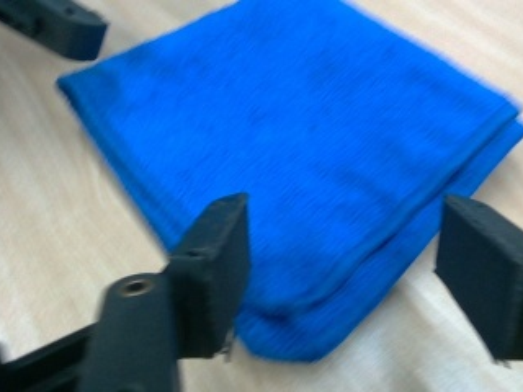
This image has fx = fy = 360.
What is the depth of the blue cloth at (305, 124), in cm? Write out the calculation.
Physical size: about 13.7 cm
Edges: (163, 242), (406, 41)
Size in pixels = sqrt((406 - 163)^2 + (242 - 41)^2) = 315 px
Depth = focal length * physical size / size in pixels = 360 * 13.7 / 315 = 15.7 cm
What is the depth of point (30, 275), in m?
0.13
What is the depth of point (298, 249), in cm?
12.5
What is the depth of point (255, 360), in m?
0.12
